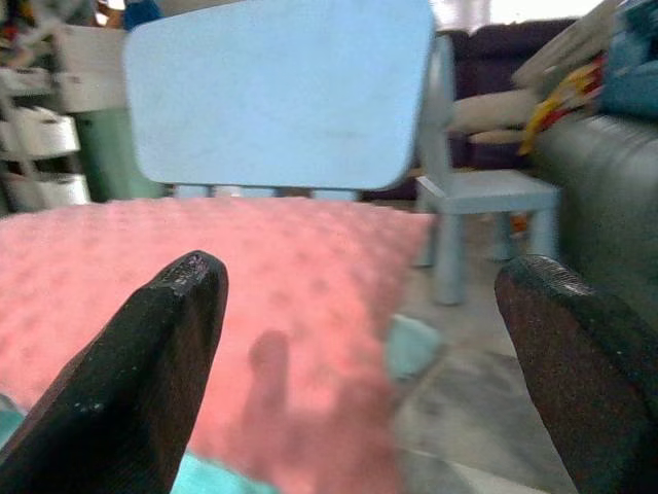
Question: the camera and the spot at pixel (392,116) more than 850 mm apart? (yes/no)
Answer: No.

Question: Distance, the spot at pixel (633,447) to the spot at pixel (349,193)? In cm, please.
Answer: Approx. 37 cm.

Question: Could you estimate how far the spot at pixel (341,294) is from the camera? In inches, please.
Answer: Approx. 8 in.

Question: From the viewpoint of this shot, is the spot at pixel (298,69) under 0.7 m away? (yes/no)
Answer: Yes.

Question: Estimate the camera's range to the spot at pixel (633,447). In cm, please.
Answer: Approx. 6 cm.

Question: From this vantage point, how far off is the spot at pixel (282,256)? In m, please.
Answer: Approx. 0.24 m.

